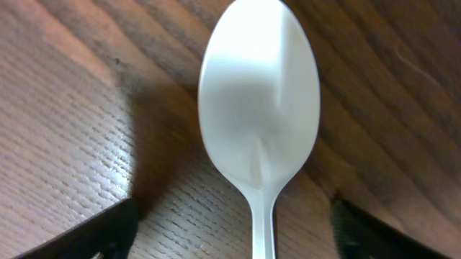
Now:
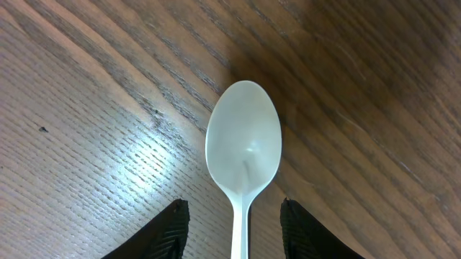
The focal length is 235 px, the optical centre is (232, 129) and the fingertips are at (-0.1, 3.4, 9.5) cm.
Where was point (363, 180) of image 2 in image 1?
[430, 160]
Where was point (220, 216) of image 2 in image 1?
[221, 216]
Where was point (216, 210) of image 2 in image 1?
[214, 207]
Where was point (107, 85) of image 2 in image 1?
[38, 20]
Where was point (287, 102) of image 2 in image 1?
[321, 40]
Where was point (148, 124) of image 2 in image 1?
[106, 82]
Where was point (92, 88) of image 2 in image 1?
[15, 25]
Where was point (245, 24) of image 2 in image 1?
out of view
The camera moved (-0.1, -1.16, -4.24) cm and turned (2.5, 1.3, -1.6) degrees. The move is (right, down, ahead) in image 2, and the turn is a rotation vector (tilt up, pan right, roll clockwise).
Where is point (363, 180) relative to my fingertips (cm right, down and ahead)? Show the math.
Same point in image 1: (430, 160)
Lens distortion: small
With the camera's turn undone = (430, 160) rotated by (-2.5, -1.3, 1.6) degrees = (421, 175)
Disparity in x = 421 - 363 = 58 px
Pixels from centre = 421 - 232 = 189 px
Depth = (focal length * move right - pixels from centre * move ahead) / disparity = (235 * (-0.1) - 189 * (-4.24)) / 58 = (-23.5 - (-801.36)) / 58 = 777.86 / 58 = 13.4 cm
Right of the camera = (x - centre x) * depth / focal length = (363 - 232) * 13.4 / 235 = 7.5 cm
Down from the camera = (y - centre y) * depth / focal length = (180 - 129) * 13.4 / 235 = 2.9 cm
Offset = (right, down, depth) - fingertips = (7.5, 2.9, 13.4) - (-0.1, 3.4, 9.5) = (7.6, -0.5, 3.9) cm
If I closed now, would that point be between the fingertips? no
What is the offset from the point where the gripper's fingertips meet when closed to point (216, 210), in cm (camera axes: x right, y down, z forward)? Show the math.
Same point in image 1: (214, 207)
Lens distortion: small
With the camera's turn undone = (214, 207) rotated by (-2.5, -1.3, 1.6) degrees = (206, 218)
Disparity in x = 206 - 216 = -10 px
Pixels from centre = 206 - 232 = -26 px
Depth = (focal length * move right - pixels from centre * move ahead) / disparity = (235 * (-0.1) - (-26) * (-4.24)) / (-10) = (-23.5 - 110.24) / (-10) = -133.74 / (-10) = 13.4 cm
Right of the camera = (x - centre x) * depth / focal length = (216 - 232) * 13.4 / 235 = -0.9 cm
Down from the camera = (y - centre y) * depth / focal length = (210 - 129) * 13.4 / 235 = 4.6 cm
Offset = (right, down, depth) - fingertips = (-0.9, 4.6, 13.4) - (-0.1, 3.4, 9.5) = (-0.8, 1.2, 3.9) cm
If I closed now, would that point be between the fingertips? no
